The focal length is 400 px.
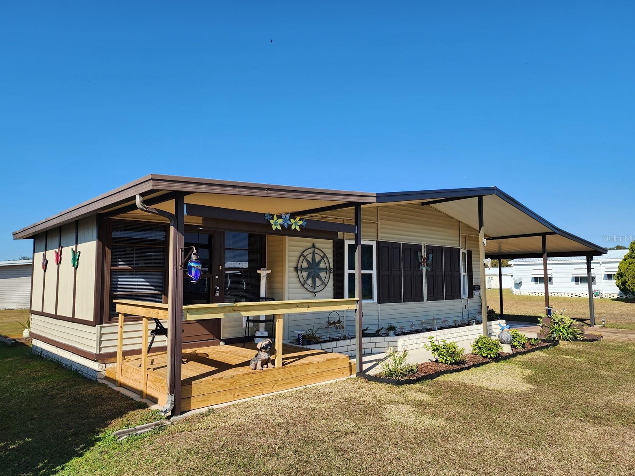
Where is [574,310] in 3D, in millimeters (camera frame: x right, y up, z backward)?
(11930, -3368, -18559)

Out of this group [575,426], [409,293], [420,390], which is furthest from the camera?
[409,293]

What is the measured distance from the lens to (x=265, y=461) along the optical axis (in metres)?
3.22

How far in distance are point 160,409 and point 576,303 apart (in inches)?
987

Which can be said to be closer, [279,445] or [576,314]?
[279,445]

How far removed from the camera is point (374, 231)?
915 cm

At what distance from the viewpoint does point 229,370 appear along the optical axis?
4.99m

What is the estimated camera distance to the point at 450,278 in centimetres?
1101

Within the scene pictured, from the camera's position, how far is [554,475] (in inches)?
120

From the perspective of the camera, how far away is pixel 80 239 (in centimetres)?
655

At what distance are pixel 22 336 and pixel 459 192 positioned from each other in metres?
11.9

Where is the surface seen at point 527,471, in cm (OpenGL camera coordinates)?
(164, -183, -312)

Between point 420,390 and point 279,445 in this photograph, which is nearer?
point 279,445

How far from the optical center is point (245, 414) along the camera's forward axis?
4.26 m

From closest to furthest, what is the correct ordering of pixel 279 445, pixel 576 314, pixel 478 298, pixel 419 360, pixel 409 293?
pixel 279 445
pixel 419 360
pixel 409 293
pixel 478 298
pixel 576 314

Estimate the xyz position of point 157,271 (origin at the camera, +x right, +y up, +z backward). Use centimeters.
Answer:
(-267, -56, -661)

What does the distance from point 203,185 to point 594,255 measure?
1358 cm

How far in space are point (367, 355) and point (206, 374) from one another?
3.55 metres

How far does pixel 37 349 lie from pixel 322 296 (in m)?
6.02

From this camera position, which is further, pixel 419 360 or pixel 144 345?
pixel 419 360

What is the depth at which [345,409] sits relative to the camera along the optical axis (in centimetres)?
452

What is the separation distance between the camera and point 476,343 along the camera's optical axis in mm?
7870

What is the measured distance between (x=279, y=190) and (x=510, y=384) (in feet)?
14.4
